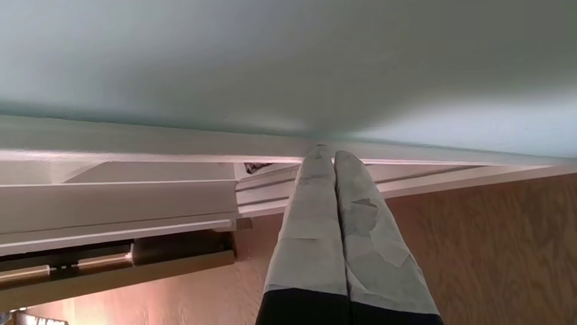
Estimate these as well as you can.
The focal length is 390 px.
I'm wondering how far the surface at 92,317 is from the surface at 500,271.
It's about 2236 mm.
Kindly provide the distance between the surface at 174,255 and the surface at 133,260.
Roughly 116 mm in a straight line.
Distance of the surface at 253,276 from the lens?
Looks like 1181 mm.
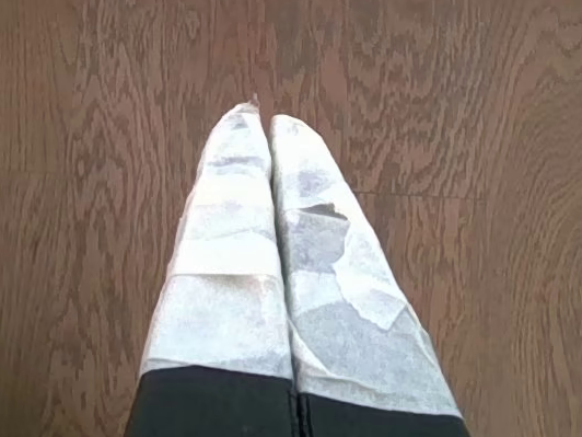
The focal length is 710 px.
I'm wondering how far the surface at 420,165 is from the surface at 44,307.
It's about 382 mm.
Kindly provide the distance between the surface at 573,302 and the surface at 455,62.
Roughly 253 mm in a straight line.
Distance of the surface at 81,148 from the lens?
Looks like 660 mm.
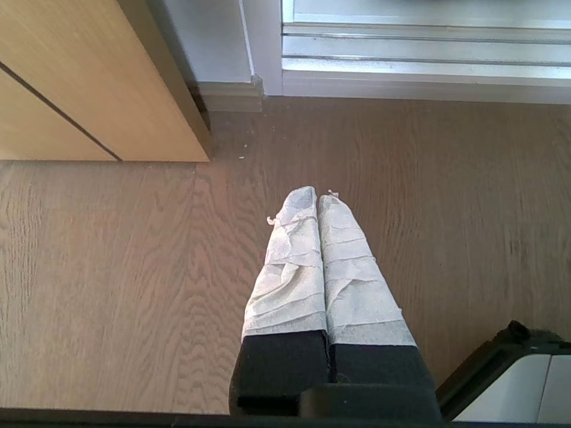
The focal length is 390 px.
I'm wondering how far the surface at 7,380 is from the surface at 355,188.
It's about 671 mm.
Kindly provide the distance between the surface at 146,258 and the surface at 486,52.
Roughly 683 mm in a straight line.
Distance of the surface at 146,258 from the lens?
Looks like 664 mm.
